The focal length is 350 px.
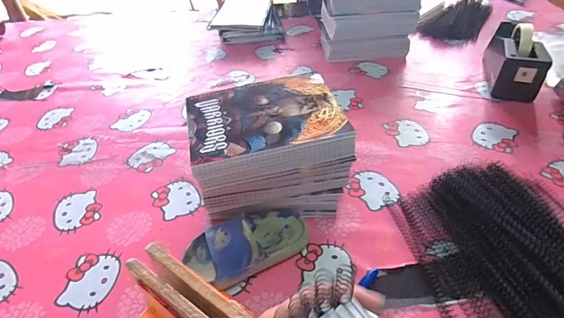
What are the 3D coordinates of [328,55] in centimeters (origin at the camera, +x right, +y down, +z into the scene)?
(11.9, -26.7, 89.5)

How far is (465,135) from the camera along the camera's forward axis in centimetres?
66.4

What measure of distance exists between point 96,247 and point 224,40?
2.251 feet

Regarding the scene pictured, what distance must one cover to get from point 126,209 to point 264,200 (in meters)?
0.24

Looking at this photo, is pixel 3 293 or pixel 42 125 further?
pixel 42 125

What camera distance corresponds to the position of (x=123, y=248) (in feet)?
1.68

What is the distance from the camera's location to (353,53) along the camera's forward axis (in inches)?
33.98

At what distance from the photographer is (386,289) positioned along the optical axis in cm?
45.9

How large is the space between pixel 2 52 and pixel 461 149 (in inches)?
50.18

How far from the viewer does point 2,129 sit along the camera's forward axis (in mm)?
738

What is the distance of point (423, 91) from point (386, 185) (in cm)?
31.0

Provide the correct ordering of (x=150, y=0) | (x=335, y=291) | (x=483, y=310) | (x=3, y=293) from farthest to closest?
(x=150, y=0) > (x=3, y=293) > (x=483, y=310) > (x=335, y=291)

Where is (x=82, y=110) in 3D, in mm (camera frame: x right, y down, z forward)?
(-458, -110, 779)

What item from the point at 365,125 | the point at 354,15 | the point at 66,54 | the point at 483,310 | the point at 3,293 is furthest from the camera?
the point at 66,54

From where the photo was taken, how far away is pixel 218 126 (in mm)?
448

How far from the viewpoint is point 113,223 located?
1.774ft

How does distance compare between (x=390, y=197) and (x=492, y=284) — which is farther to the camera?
(x=390, y=197)

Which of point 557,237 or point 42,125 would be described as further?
point 42,125

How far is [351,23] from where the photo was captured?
32.30 inches

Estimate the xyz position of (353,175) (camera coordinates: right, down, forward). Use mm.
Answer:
(121, 27, 600)

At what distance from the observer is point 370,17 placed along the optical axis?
816 mm

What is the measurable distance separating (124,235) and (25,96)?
56.6cm

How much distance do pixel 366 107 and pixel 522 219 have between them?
35.8 centimetres
